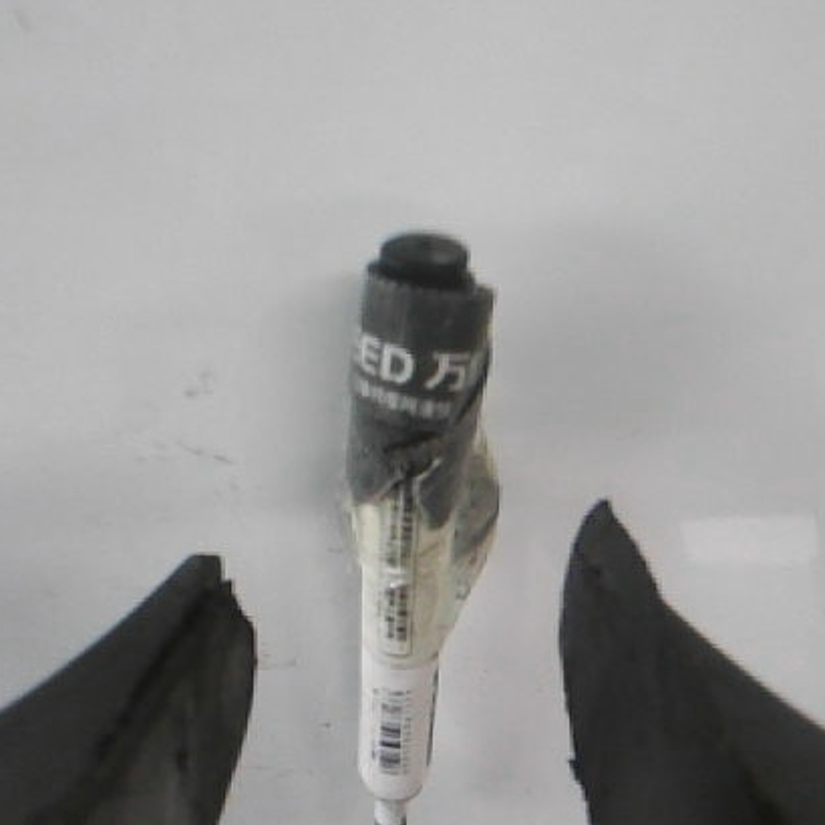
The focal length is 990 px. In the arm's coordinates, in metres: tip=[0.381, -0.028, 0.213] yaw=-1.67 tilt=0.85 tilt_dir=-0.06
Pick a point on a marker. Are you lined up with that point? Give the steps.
Marker: at (421, 475)
Going straight down, the gripper lands at: (403, 785)
Error right in the picture: about 0.002 m
Error up in the picture: about 0.035 m
Picture right, in the arm's axes = (cos(yaw), sin(yaw)) = (cos(-1.67), sin(-1.67)) = (-0.099, -0.995)
Picture up, in the arm's axes = (-sin(yaw), cos(yaw)) = (0.995, -0.099)
Move = error right * picture right + error up * picture up = 0.002 * (-0.099, -0.995) + 0.035 * (0.995, -0.099) = (0.035, -0.005) m
New position = tip + move = (0.381, -0.028) + (0.035, -0.005) = (0.416, -0.033) m
Distance to move = sqrt(0.035^2 + (-0.005)^2) = 0.035 m
Lined up (within 0.02 m)? 0.035 >= 0.02, so no
